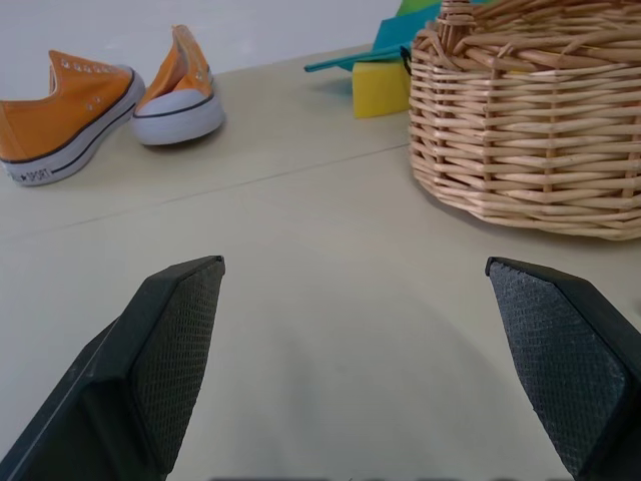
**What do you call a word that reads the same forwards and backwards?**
A word that reads the same in both directions is called a palindrome.

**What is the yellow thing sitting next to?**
The yellow thing is next to the wicker basket.

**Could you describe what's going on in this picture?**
A pale, smooth surface stretches out between two dark gripper fingers with textured inner pads. A pair of orange sneakers sits at the upper left, and a woven wicker basket stands at the upper right. Some yellow, teal and green items are partly visible behind the basket.

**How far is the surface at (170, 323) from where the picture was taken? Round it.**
7 cm

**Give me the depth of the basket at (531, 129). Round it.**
20 cm

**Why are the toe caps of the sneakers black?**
They're not black; they're white.

